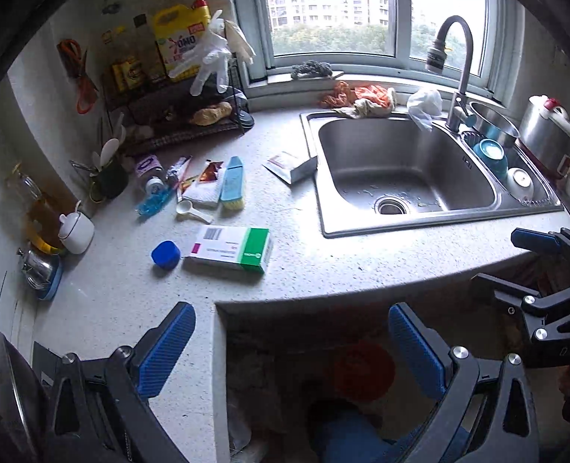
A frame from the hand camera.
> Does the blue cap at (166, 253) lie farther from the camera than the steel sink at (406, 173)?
No.
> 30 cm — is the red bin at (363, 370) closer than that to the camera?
No.
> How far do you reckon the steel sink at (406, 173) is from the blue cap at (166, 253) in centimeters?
69.7
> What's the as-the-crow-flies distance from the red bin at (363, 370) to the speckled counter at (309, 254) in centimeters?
64.9
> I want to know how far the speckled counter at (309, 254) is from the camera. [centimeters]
30.3
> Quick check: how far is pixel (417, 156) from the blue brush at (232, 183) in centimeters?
57.1
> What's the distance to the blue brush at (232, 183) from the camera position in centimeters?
37.7
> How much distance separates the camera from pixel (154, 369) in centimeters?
6.5
